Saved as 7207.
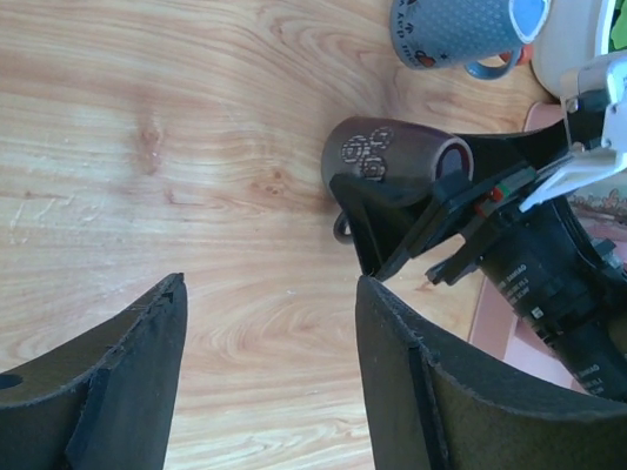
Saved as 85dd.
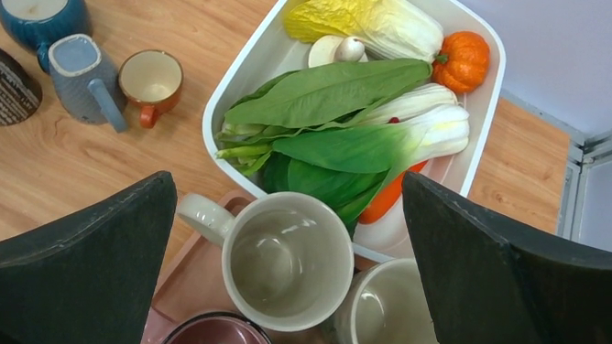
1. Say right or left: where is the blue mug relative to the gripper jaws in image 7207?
right
